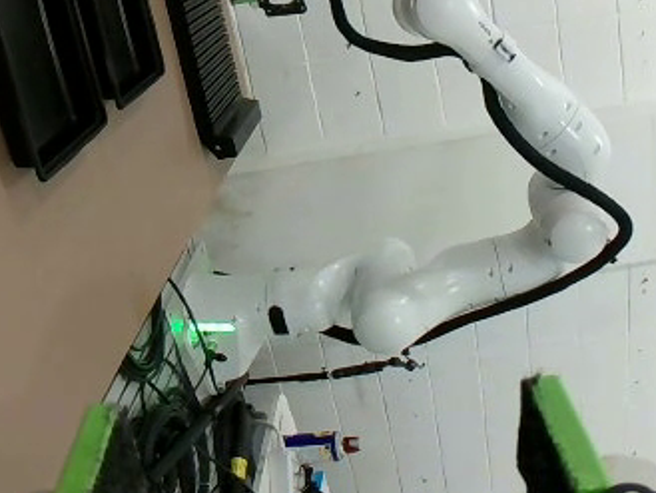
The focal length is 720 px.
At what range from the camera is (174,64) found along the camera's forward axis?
2.925 feet

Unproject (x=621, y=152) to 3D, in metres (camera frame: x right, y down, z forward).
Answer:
(0.898, -0.276, 2.068)

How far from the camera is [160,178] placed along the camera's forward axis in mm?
821

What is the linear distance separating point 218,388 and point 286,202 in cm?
109.6

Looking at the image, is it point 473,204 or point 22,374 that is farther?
point 473,204

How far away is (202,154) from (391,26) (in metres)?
1.258

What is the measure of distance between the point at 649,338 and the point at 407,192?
107.1 centimetres

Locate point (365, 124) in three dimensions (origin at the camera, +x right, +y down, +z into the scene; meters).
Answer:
(0.116, -0.372, 2.185)

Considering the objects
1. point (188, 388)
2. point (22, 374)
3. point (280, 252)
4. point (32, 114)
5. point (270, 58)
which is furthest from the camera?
point (280, 252)

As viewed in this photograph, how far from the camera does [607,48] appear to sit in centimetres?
198.5

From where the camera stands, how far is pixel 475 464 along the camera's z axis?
2791 millimetres

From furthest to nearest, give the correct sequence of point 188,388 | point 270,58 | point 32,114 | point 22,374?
point 270,58 → point 188,388 → point 32,114 → point 22,374

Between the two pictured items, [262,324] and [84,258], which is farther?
[262,324]

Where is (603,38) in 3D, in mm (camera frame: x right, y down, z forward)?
(820, -607, 1972)

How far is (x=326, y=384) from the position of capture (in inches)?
104.41

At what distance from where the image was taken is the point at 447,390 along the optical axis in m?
2.612

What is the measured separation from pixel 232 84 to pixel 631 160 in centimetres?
147.7

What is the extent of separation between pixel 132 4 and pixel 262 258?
1.653m

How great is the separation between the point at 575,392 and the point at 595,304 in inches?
15.59

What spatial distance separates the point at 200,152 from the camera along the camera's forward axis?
0.956m

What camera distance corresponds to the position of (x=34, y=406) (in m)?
0.517

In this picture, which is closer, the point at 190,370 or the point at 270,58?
the point at 190,370

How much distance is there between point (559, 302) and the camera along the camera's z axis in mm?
2392
